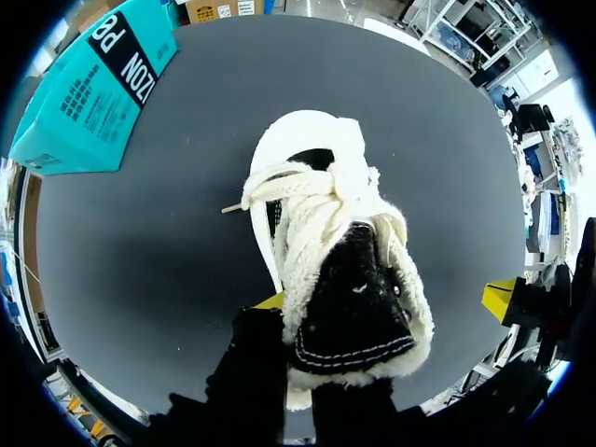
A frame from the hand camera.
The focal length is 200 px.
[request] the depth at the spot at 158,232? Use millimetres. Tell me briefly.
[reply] The camera is separated from the spot at 158,232 by 160 mm.
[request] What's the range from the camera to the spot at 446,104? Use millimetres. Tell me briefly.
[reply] In camera coordinates, the spot at 446,104 has a depth of 227 mm.
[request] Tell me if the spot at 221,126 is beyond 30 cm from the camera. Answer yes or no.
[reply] no
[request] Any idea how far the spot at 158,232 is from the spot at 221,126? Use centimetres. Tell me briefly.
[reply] The spot at 158,232 and the spot at 221,126 are 12.7 cm apart.
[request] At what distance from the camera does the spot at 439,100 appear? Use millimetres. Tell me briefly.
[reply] The camera sees the spot at 439,100 at a depth of 226 mm.
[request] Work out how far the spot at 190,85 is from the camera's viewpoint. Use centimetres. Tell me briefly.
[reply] The camera is separated from the spot at 190,85 by 17.8 cm.
